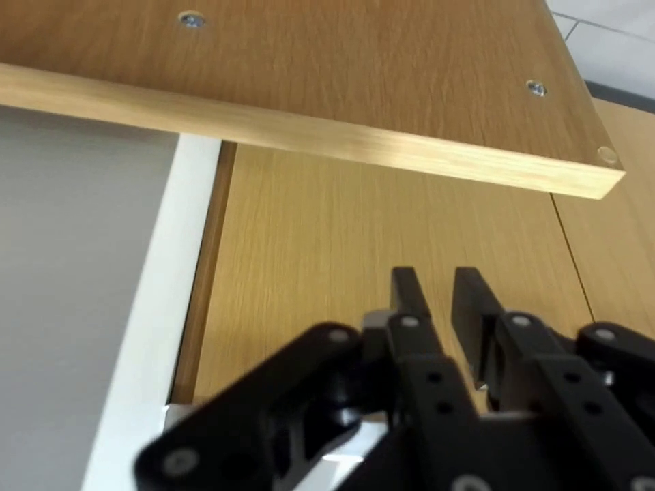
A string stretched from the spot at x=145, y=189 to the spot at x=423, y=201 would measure 54.7 cm.
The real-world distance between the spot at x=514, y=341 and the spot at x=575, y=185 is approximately 12.4 cm.
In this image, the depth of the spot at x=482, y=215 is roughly 73.1 cm.
